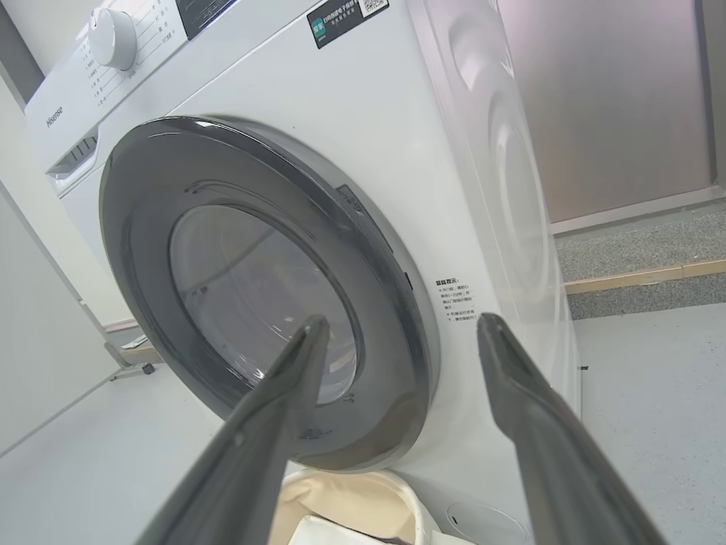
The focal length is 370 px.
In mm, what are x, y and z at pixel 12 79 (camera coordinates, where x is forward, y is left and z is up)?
(1481, 1335, 738)

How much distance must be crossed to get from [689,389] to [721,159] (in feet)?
2.321

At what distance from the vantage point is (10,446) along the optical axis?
1.663 metres

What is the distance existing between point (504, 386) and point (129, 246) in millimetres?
569

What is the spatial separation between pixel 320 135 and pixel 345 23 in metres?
0.093

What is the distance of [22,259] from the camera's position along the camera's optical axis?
5.552 ft

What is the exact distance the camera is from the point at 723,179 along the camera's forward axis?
3.044 feet

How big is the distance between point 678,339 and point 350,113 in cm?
90.1

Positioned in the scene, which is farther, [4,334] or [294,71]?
[4,334]

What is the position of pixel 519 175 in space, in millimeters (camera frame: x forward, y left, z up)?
(509, -223, 139)

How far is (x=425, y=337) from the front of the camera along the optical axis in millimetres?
352

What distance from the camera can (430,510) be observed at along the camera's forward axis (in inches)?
21.69

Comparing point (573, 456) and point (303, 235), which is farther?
point (303, 235)

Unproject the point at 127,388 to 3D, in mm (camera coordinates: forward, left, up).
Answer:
(1923, 1149, -569)

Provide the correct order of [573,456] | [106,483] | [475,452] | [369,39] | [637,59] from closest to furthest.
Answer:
1. [573,456]
2. [369,39]
3. [475,452]
4. [637,59]
5. [106,483]

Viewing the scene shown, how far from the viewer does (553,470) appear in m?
0.064

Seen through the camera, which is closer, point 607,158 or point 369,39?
point 369,39

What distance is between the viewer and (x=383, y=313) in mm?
358

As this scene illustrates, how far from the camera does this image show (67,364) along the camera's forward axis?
1.808m

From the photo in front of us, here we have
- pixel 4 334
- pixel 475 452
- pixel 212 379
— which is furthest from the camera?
pixel 4 334

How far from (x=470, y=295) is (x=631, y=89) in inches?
40.66

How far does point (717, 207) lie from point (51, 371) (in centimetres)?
260.7

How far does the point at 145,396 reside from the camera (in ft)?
5.806
